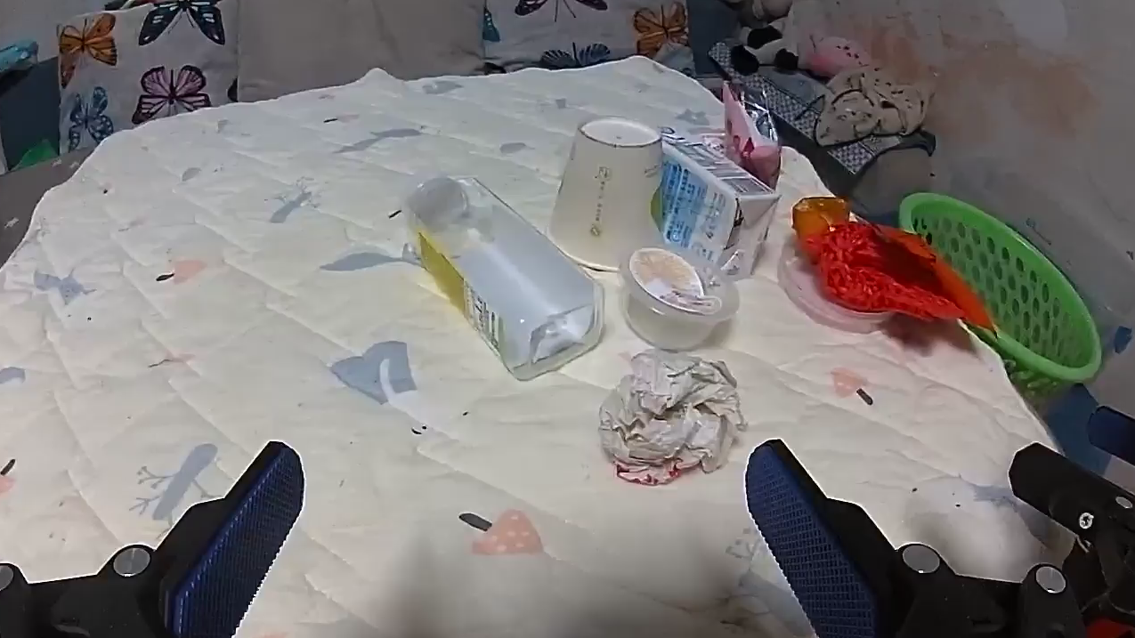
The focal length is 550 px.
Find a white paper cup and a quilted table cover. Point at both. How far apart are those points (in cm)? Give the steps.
White paper cup: pixel (607, 198), depth ≈ 31.7 cm
Quilted table cover: pixel (216, 291), depth ≈ 32.4 cm
Difference across the image ≈ 25.7 cm
Depth difference = 32.4 - 31.7 = 0.7 cm
Distance = √(difference across the image² + depth difference²) = √(25.7² + 0.7²) = 25.7 cm
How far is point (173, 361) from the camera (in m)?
0.274
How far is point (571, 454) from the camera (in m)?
0.239
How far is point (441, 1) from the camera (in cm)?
110.3
